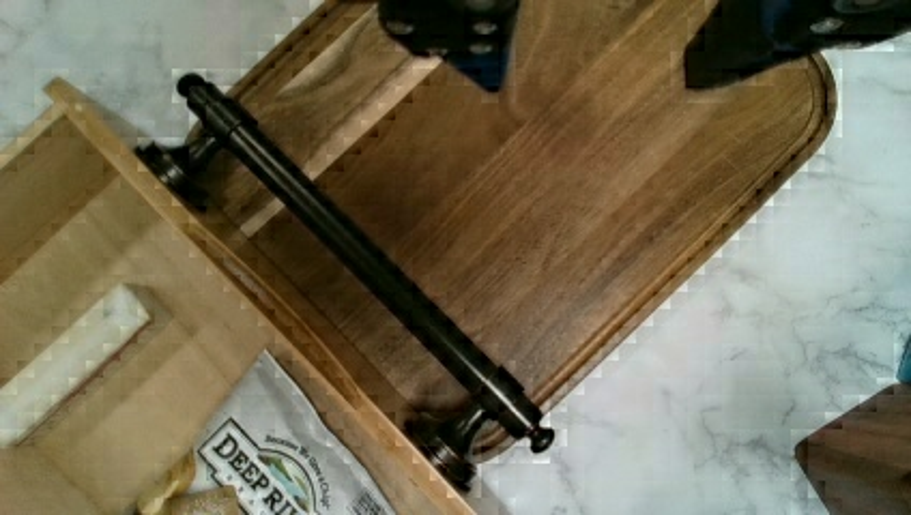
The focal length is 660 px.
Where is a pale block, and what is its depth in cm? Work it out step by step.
Pixel: (71, 355)
Edge pixels: (46, 348), (81, 386)
Size in pixels = √((81 - 46)² + (386 - 348)²) = 52 px
Physical size ≈ 3.0 cm
Depth = focal length · physical size / size in pixels = 660 · 3.0 / 52 = 38.1 cm
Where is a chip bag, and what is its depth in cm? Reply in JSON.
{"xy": [280, 460], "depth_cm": 39.5}
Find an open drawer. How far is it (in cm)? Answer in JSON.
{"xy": [157, 372], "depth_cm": 43.0}
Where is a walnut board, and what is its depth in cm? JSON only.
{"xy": [570, 202], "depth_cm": 45.3}
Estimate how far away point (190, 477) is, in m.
0.39
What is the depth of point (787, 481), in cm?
42.8
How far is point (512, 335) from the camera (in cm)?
44.2
